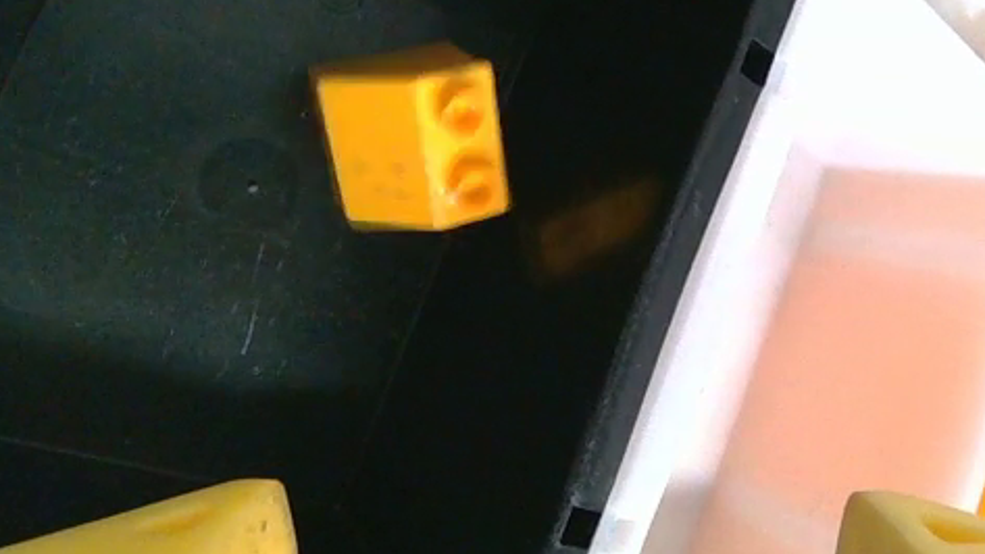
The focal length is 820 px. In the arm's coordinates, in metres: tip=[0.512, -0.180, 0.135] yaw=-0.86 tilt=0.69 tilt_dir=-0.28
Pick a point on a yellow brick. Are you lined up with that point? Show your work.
Yellow brick: pixel (411, 115)
Going straight down, the gripper lands at: (285, 337)
Offset right in the picture ≈ 0.013 m
Offset up in the picture ≈ 0.049 m
Picture right, in the arm's axes = (cos(yaw), sin(yaw)) = (cos(-0.86), sin(-0.86)) = (0.652, -0.758)
Picture up, in the arm's axes = (-sin(yaw), cos(yaw)) = (0.758, 0.652)
Move = offset right × picture right + offset up × picture up = 0.013 × (0.652, -0.758) + 0.049 × (0.758, 0.652) = (0.046, 0.022) m
New position = tip + move = (0.512, -0.180) + (0.046, 0.022) = (0.558, -0.158) m
Length of the move = √(0.046² + 0.022²) = 0.051 m
Lined up (within 0.02 m)? 0.051 ≥ 0.02, so no
